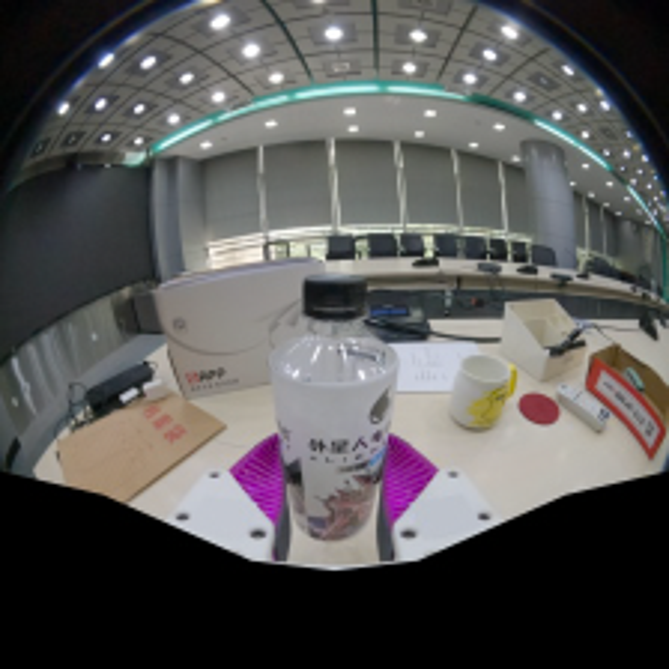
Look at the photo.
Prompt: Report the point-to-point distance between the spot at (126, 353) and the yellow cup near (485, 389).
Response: Around 3.85 m

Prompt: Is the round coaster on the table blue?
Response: No, the round coaster is red.

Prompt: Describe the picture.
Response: A gripper with purple fingers is at a bottle on a table, with a mug, boxes and a brown envelope around it, in a large meeting room with rows of black chairs.

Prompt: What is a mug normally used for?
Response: It is used for drinking beverages such as coffee or tea.

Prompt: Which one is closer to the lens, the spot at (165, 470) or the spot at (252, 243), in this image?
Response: The spot at (165, 470)

